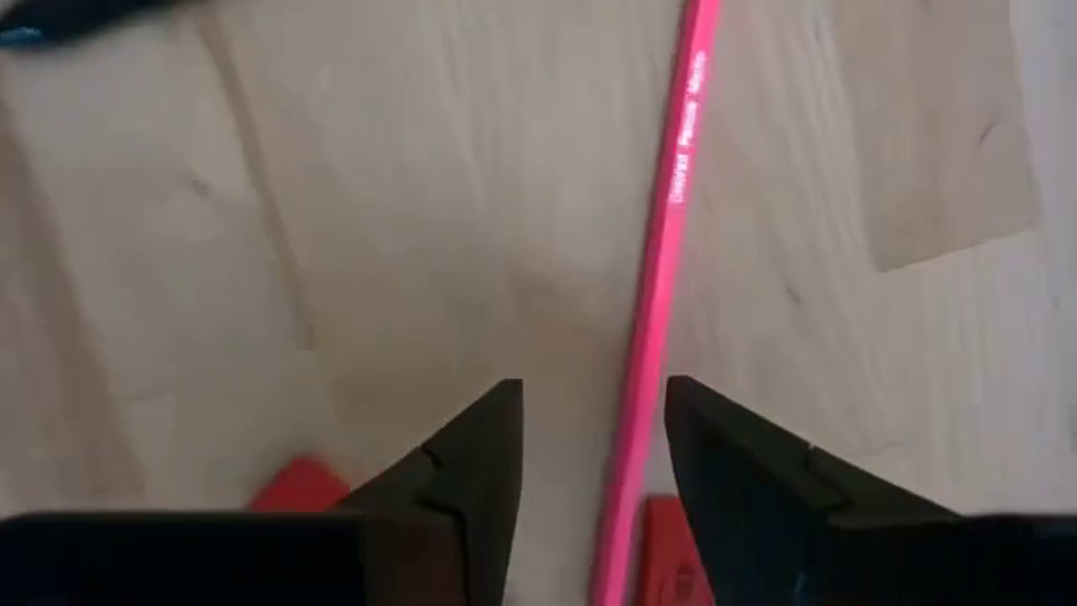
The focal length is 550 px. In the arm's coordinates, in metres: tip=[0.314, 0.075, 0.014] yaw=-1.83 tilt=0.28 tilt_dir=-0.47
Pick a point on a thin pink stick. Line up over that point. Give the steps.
Thin pink stick: at (652, 325)
Spot straight below the gripper: (576, 371)
Error right in the image ≈ 0.019 m
Error up in the image ≈ 0.011 m
Image right, in the arm's axes = (cos(yaw), sin(yaw)) = (cos(-1.83), sin(-1.83)) = (-0.256, -0.967)
Image up, in the arm's axes = (-sin(yaw), cos(yaw)) = (0.967, -0.256)
Move = error right * image right + error up * image up = 0.019 * (-0.256, -0.967) + 0.011 * (0.967, -0.256) = (0.006, -0.021) m
New position = tip + move = (0.314, 0.075) + (0.006, -0.021) = (0.320, 0.054) m
Distance to move = sqrt(0.006^2 + (-0.021)^2) = 0.022 m
Lined up before moving (within 0.02 m)? 0.022 >= 0.02, so no
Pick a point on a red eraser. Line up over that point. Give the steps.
Red eraser: at (305, 489)
Spot straight below the gripper: (576, 371)
Error right in the image ≈ -0.065 m
Error up in the image ≈ -0.028 m
Image right, in the arm's axes = (cos(yaw), sin(yaw)) = (cos(-1.83), sin(-1.83)) = (-0.256, -0.967)
Image up, in the arm's axes = (-sin(yaw), cos(yaw)) = (0.967, -0.256)
Move = error right * image right + error up * image up = -0.065 * (-0.256, -0.967) + (-0.028) * (0.967, -0.256) = (-0.010, 0.070) m
New position = tip + move = (0.314, 0.075) + (-0.010, 0.070) = (0.304, 0.145) m
Distance to move = sqrt((-0.010)^2 + 0.070^2) = 0.071 m
Lined up before moving (within 0.02 m)? 0.071 >= 0.02, so no
